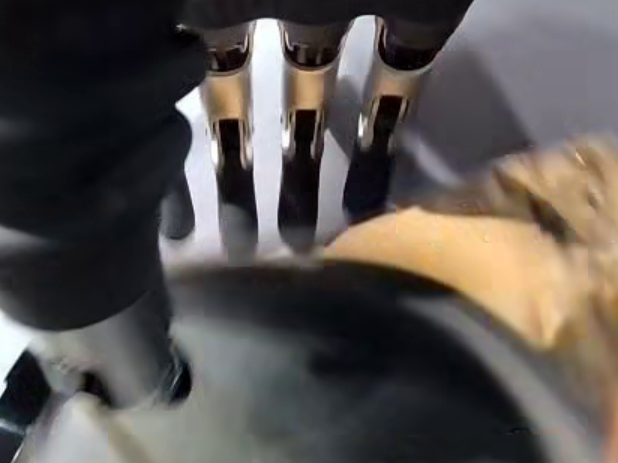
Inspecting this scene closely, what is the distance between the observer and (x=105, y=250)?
7.1 centimetres

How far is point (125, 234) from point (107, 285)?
1.2 centimetres

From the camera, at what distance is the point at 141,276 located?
0.08 meters

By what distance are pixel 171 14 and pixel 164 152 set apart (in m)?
0.02

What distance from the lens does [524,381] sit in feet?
0.47

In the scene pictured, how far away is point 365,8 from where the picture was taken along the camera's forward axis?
84 mm

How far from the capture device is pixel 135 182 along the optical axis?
0.07 metres

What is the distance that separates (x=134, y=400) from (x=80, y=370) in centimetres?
1.9

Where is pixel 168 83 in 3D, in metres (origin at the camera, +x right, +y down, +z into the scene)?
(-0.018, -0.019, 0.061)

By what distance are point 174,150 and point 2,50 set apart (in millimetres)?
28

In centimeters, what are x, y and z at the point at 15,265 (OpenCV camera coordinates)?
(-4.2, 0.5, 6.5)

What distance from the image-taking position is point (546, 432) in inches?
5.33

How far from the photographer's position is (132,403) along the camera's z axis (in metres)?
0.11

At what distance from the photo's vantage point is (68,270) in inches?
2.76

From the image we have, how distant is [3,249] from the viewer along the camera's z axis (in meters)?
0.06

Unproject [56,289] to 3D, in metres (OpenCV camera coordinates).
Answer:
(-0.040, 0.009, 0.073)
